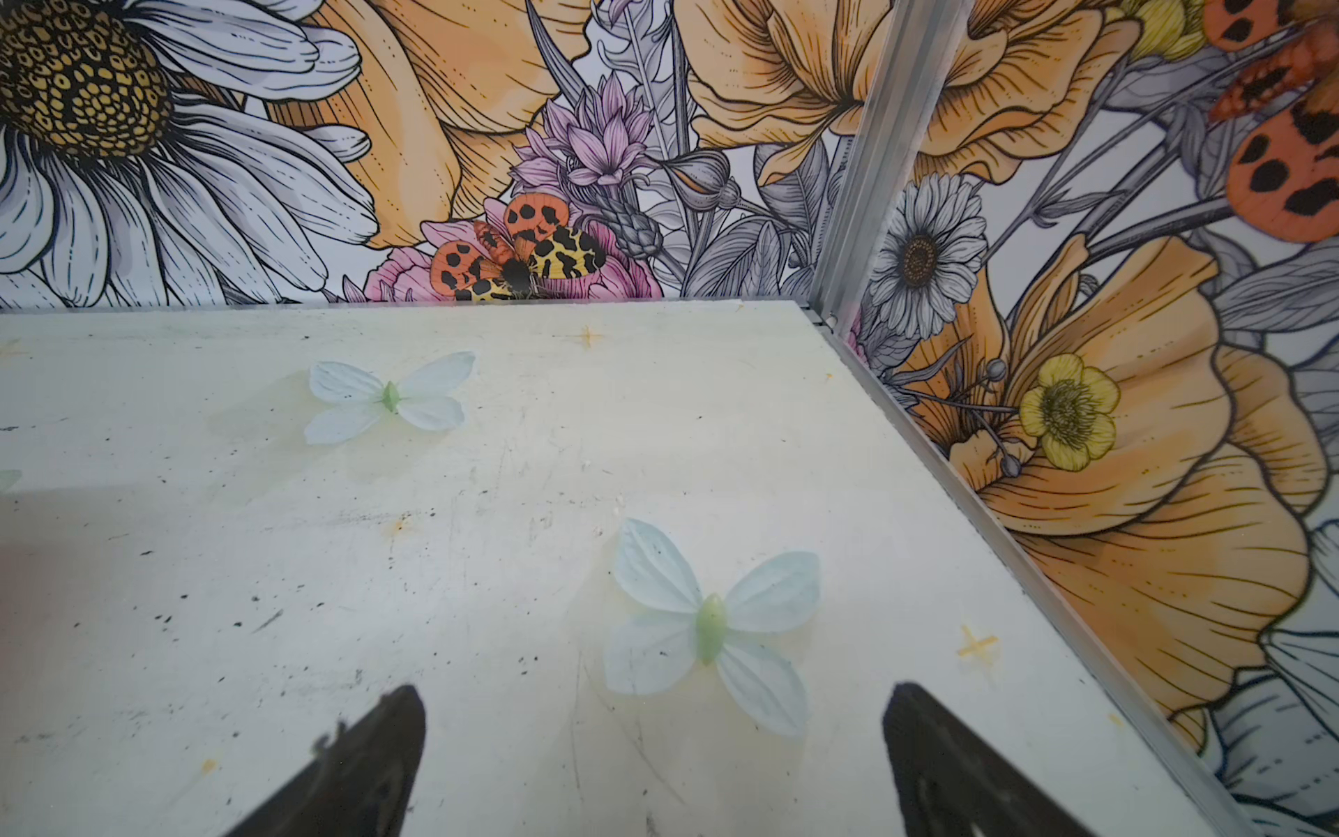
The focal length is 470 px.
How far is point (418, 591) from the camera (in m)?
0.21
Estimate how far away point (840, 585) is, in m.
0.23
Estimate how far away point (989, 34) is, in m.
0.32
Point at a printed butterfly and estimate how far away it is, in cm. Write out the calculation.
Position in the image: (537, 251)
Edge pixels: (449, 297), (568, 226)
Apparent size = √((568 − 449)² + (297 − 226)²) = 139 px
Physical size ≈ 12.4 cm
Distance = focal length × physical size / apparent size = 470 × 12.4 / 139 = 41.9 cm
